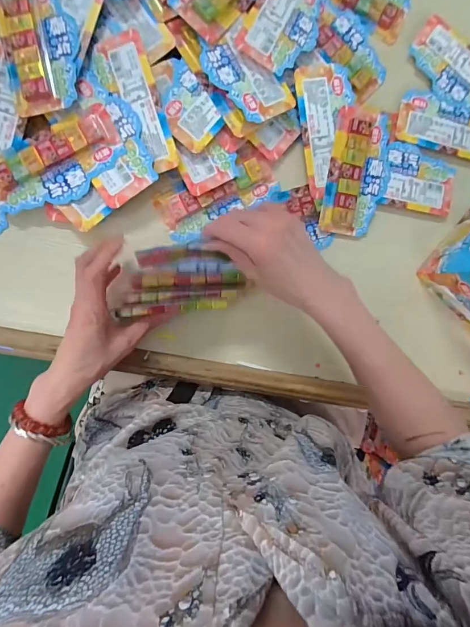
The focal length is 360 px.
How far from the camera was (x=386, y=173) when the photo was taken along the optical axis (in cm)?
43.8

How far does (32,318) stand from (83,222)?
0.397 ft

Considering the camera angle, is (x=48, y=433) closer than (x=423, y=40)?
Yes

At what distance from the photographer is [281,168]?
426 millimetres

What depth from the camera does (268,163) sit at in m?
0.421

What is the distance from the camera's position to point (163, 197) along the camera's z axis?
16.10 inches

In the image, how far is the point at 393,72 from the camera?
44.2cm

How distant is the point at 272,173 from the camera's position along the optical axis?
0.426m

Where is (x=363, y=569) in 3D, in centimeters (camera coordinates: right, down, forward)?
(6.6, 13.1, 19.4)

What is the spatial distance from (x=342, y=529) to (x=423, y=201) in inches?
15.60

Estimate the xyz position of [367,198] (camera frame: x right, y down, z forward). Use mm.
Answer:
(163, -143, 439)

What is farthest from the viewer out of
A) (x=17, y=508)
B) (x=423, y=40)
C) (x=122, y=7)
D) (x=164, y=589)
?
(x=423, y=40)

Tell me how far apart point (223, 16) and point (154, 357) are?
38.5cm

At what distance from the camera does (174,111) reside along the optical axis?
0.376m

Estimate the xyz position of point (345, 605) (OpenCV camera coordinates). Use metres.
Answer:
(0.044, 0.116, 0.151)

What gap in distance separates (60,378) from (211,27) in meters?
0.394

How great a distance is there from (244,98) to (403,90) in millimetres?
214

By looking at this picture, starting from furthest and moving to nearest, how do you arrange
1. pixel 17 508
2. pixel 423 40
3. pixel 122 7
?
1. pixel 423 40
2. pixel 122 7
3. pixel 17 508

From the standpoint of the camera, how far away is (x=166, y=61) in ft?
1.253

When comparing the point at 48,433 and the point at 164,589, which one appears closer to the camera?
the point at 164,589

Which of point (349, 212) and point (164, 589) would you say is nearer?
point (164, 589)

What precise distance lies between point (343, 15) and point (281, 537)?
21.39 inches

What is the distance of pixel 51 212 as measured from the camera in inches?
15.10
